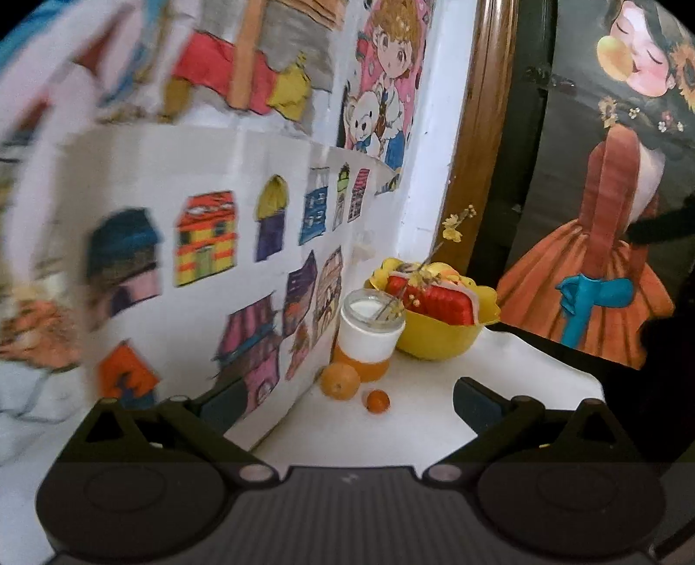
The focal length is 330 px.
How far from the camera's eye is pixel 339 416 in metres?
0.369

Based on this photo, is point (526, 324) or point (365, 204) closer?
point (365, 204)

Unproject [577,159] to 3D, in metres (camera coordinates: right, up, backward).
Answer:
(0.553, 0.347, -0.581)

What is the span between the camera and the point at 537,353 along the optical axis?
55.8 centimetres

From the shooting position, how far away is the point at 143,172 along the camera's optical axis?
105 mm

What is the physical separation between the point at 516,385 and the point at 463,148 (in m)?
0.418

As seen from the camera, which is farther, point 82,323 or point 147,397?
point 147,397

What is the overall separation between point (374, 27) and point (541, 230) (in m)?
0.653

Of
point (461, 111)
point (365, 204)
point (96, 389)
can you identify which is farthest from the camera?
point (461, 111)

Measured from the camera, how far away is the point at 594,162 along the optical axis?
564mm

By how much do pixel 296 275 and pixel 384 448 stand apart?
0.223 m

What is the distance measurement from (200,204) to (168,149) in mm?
33

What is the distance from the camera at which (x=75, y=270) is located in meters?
0.091

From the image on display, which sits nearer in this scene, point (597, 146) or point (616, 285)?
point (597, 146)

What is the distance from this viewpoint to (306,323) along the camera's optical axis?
298 millimetres

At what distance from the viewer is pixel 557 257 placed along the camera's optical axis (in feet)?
2.295

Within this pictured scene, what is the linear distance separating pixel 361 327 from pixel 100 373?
0.293m

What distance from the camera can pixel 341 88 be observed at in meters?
0.227

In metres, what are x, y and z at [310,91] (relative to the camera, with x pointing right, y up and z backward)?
(-0.028, 0.148, -0.190)

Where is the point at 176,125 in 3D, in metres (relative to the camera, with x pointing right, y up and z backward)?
(-0.076, 0.078, -0.111)

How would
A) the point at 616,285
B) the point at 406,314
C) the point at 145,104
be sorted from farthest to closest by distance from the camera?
the point at 616,285
the point at 406,314
the point at 145,104

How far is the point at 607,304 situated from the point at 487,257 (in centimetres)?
38.7

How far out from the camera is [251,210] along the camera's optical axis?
6.80 inches
